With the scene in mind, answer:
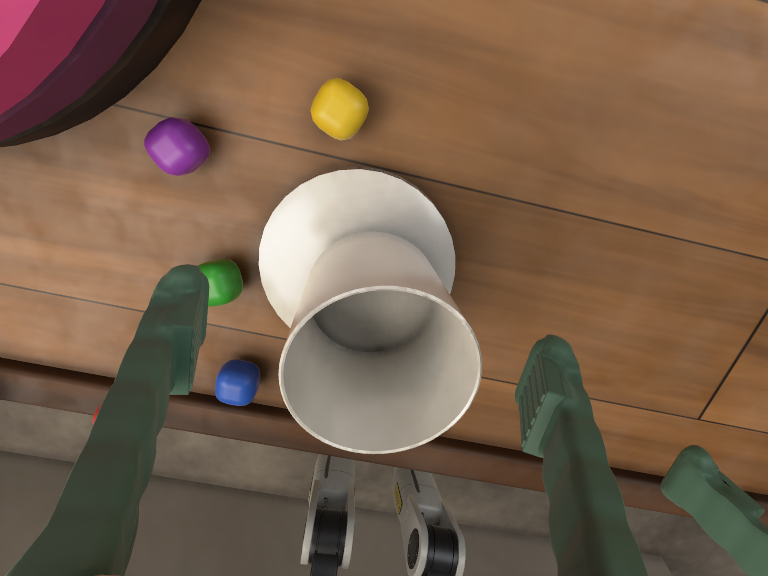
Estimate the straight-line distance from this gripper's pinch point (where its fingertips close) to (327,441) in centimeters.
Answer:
7.0

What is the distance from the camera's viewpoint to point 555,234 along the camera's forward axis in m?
0.283

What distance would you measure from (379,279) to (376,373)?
0.329 feet

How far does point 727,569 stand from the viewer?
63.84 inches

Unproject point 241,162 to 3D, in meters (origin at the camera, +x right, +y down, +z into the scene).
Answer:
(-0.085, -0.075, 0.264)

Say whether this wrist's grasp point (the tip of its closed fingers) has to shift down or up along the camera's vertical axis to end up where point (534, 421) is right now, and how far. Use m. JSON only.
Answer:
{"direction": "down", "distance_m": 0.025}

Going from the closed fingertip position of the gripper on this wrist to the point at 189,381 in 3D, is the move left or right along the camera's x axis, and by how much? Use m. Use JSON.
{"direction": "left", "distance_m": 0.055}

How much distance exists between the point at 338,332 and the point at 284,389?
86 millimetres

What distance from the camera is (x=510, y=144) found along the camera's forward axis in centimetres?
26.1

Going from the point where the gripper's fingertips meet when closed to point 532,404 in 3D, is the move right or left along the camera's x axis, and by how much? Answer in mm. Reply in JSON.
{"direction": "right", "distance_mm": 57}

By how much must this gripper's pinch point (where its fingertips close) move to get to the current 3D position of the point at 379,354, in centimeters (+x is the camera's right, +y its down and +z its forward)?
(0.2, 2.4, 11.1)

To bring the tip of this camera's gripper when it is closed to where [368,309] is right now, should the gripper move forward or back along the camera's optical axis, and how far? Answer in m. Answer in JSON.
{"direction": "forward", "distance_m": 0.100}

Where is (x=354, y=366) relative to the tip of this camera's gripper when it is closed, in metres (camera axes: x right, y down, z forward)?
(-0.013, 0.029, 0.097)

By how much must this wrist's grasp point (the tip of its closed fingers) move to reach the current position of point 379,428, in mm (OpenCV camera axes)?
(3, 54, 55)

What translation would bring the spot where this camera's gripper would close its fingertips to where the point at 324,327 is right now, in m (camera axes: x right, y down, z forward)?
(-0.032, 0.006, 0.103)

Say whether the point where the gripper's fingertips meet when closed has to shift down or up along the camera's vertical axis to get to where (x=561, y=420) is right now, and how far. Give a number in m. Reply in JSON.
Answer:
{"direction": "down", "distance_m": 0.021}

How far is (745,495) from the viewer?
0.218 metres

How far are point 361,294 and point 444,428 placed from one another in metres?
0.096

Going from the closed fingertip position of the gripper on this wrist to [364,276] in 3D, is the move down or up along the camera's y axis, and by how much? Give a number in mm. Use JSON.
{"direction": "up", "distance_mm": 24}

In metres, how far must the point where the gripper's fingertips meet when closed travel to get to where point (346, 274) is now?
0.037
